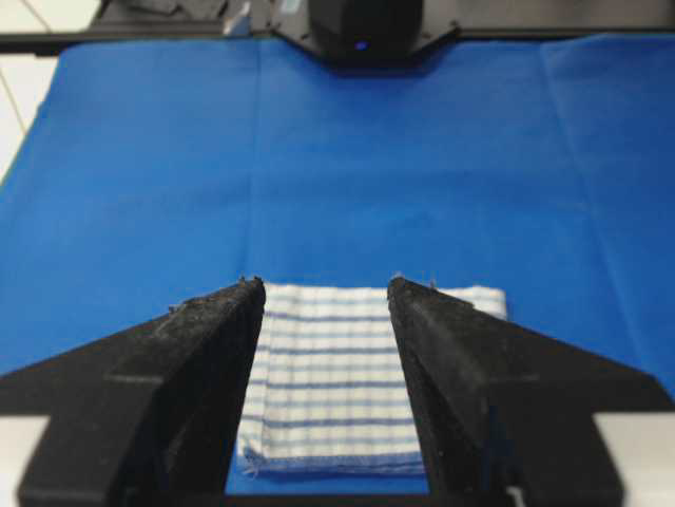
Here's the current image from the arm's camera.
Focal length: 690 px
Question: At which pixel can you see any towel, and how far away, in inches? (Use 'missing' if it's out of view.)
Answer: <328, 370>, 18.2 inches

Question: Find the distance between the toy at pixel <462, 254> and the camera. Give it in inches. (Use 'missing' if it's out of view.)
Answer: missing

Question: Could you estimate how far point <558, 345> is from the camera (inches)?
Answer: roughly 3.9 inches

